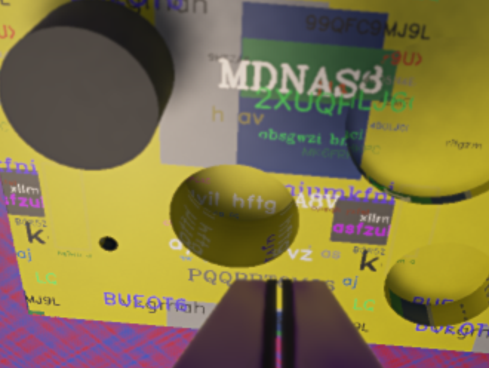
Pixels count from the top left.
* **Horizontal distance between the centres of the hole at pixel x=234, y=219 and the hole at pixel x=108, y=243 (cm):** 4
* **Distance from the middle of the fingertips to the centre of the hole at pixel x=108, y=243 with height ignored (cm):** 5
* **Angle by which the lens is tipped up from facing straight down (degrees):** 35
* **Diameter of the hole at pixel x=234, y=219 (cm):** 3
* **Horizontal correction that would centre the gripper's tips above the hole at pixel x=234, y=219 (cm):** 2
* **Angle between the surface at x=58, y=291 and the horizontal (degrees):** 0
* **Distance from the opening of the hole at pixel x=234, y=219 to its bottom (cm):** 2
